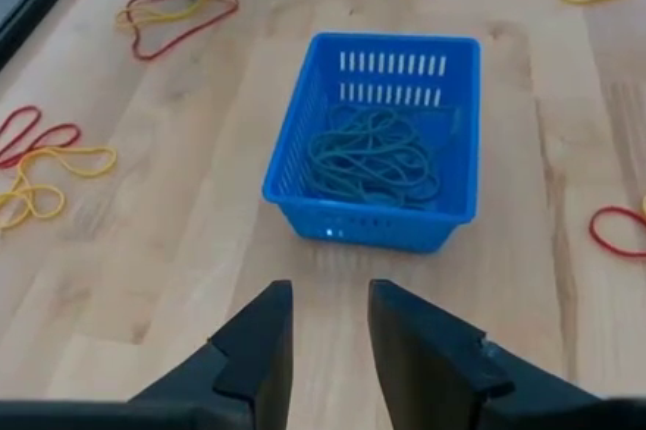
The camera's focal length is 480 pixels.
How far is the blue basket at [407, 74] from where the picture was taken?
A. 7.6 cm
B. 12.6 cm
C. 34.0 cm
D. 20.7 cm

C

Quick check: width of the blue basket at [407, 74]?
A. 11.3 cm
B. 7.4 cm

A

